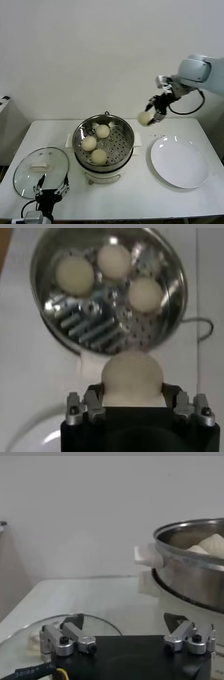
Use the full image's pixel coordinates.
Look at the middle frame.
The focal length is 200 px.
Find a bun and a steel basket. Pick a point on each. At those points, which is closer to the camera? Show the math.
Bun: at (131, 376), depth ≈ 21.6 cm
Steel basket: at (109, 286), depth ≈ 43.9 cm
Depths: 21.6 < 43.9
Closer to the camera: bun
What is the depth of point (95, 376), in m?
0.340
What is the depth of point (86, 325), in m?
0.409
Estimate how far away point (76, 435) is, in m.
0.131
